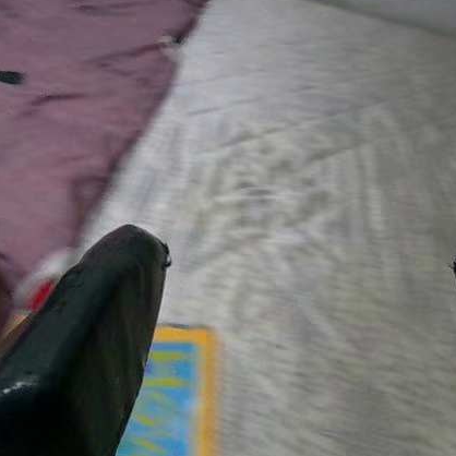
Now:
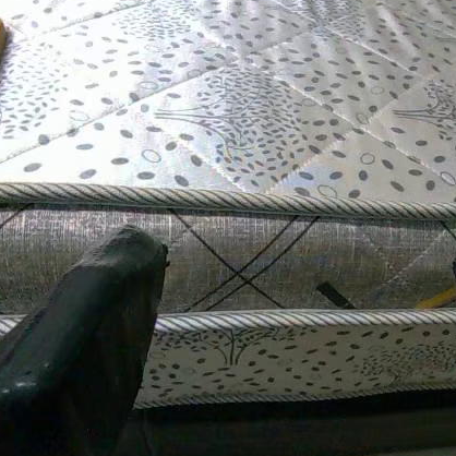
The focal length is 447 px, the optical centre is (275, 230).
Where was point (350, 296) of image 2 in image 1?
out of view
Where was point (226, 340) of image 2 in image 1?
out of view
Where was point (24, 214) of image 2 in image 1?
out of view
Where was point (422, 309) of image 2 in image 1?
out of view
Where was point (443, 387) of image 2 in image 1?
out of view
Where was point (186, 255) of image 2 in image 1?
out of view
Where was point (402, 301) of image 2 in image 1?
out of view
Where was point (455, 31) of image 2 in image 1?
out of view
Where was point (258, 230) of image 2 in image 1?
out of view
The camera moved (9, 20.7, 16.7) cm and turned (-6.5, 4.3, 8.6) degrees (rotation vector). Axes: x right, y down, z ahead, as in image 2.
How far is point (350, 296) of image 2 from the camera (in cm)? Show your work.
In image 1: out of view, so can't triangulate
Depth by eye ≈ 26.3 cm
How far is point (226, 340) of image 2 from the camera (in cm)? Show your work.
In image 1: out of view, so can't triangulate
Depth by eye ≈ 27.5 cm
